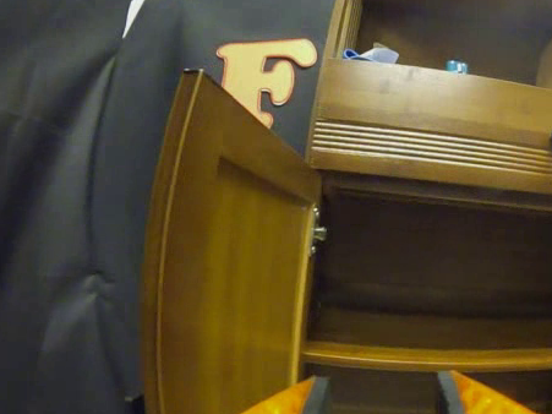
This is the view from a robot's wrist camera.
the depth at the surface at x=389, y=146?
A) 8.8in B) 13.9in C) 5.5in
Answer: B
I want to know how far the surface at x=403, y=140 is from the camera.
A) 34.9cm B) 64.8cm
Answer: A
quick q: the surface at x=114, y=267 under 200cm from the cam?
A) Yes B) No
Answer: A
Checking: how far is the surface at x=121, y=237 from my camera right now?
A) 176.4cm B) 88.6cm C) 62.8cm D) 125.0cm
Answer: B
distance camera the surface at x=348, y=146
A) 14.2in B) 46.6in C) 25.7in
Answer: A
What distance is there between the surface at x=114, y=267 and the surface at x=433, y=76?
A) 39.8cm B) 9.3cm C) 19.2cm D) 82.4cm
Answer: D
